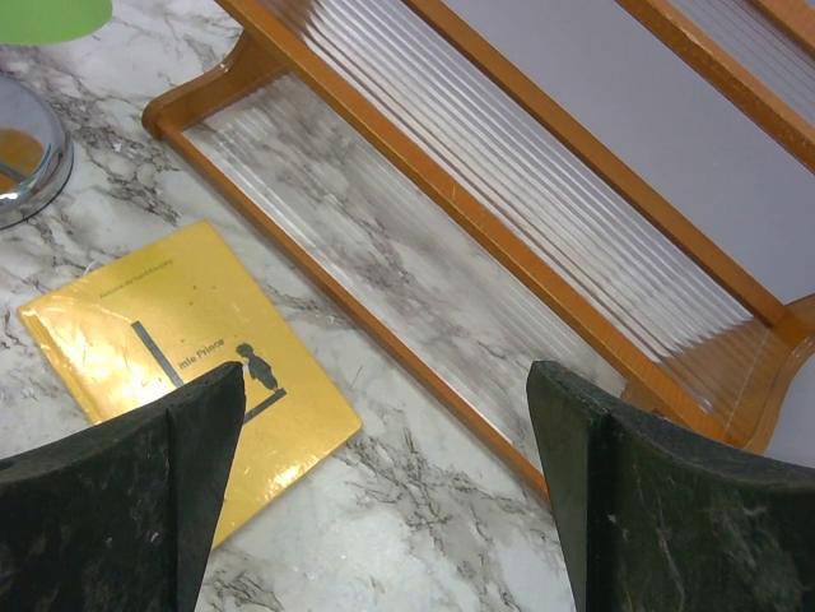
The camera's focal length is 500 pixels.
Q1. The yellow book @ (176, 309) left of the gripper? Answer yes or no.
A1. Yes.

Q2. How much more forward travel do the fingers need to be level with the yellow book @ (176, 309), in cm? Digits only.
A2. 16.3

